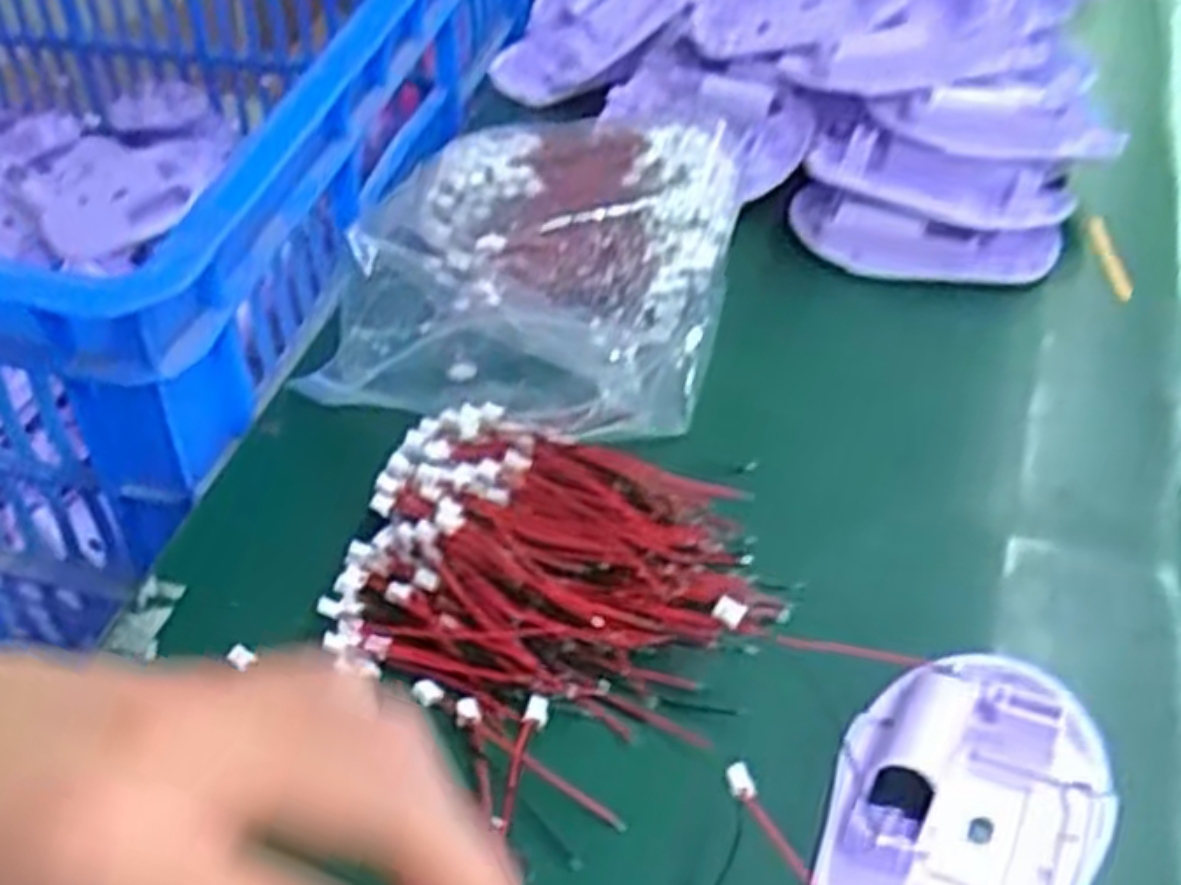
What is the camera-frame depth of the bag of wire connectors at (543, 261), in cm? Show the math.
Opposite edges: (343, 287), (724, 284)
Physical span across the view ≈ 14.1 cm
Span in the image = √((724 − 343)² + (287 − 284)²) = 381 px
Focal length ≈ 1220 px
Depth = focal length × physical span / span in the image = 1220 × 14.1 / 381 = 45.1 cm
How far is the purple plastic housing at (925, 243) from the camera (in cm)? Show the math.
Opposite edges: (787, 221), (1057, 264)
Physical span across the view ≈ 10.5 cm
Span in the image = √((1057 − 787)² + (264 − 221)²) = 273 px
Depth = focal length × physical span / span in the image = 1220 × 10.5 / 273 = 46.9 cm
